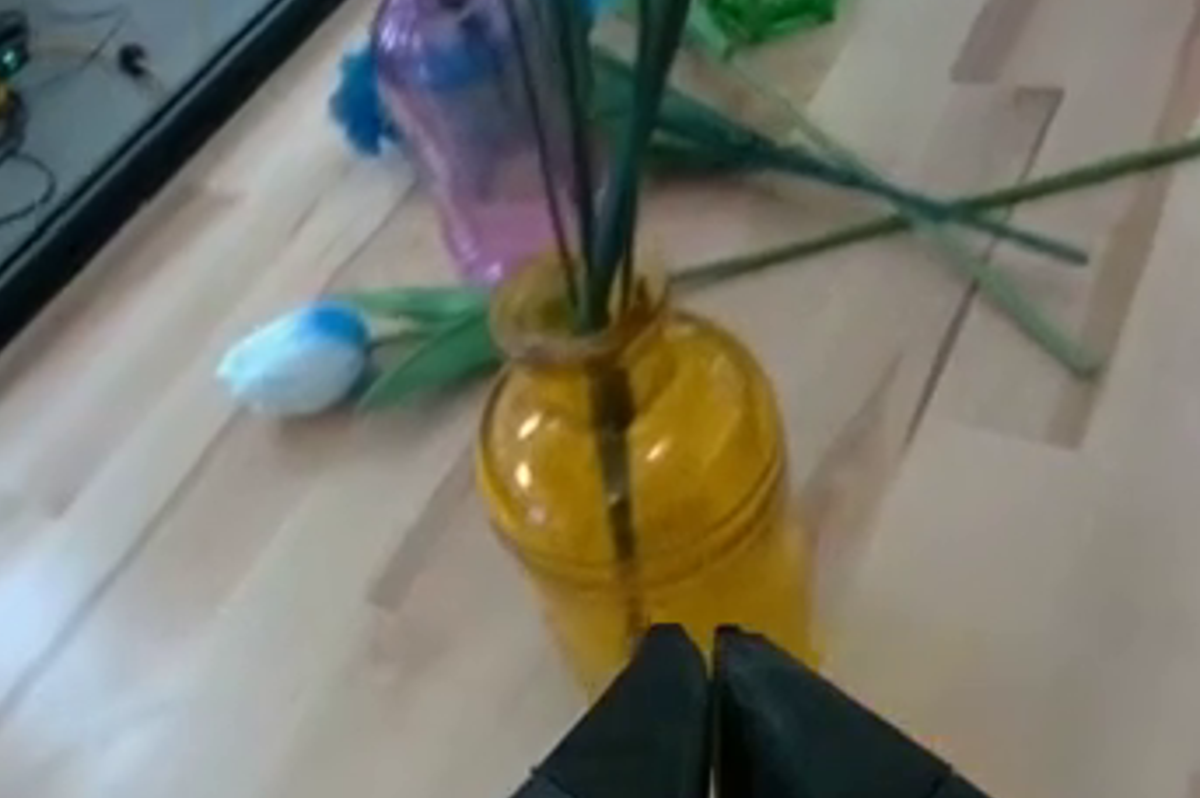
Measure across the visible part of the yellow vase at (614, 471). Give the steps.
Real span ≈ 6.1 cm
Opposite edges: (480, 492), (784, 445)
Span in pixels = √((784 - 480)² + (492 - 445)²) = 308 px
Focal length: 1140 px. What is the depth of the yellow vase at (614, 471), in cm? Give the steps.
Depth = focal length × real span / span in pixels = 1140 × 6.1 / 308 = 22.6 cm
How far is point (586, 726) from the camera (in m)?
0.08
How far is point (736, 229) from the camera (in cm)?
39.4
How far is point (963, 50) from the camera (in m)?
0.42
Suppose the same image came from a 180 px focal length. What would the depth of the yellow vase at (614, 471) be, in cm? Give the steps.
Depth = focal length × real span / span in pixels = 180 × 6.1 / 308 = 3.6 cm
